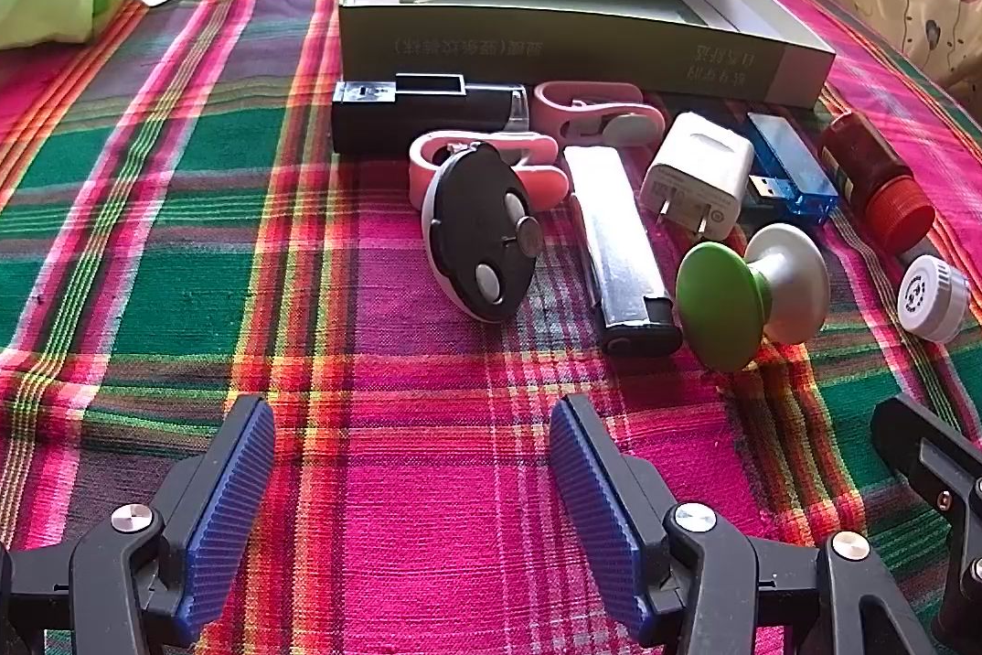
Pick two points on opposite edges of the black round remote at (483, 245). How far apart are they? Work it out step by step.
Actual size ≈ 4.3 cm
Opposite edges: (447, 156), (513, 315)
Size in the image = √((513 - 447)² + (315 - 156)²) = 172 px
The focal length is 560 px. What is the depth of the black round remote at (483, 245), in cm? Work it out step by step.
Distance from the camera = focal length × actual size / size in the image = 560 × 4.3 / 172 = 14.0 cm
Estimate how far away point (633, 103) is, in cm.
18.7
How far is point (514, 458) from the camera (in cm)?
11.9
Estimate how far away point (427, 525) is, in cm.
10.9
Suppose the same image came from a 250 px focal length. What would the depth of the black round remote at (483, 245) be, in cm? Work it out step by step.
Distance from the camera = focal length × actual size / size in the image = 250 × 4.3 / 172 = 6.2 cm
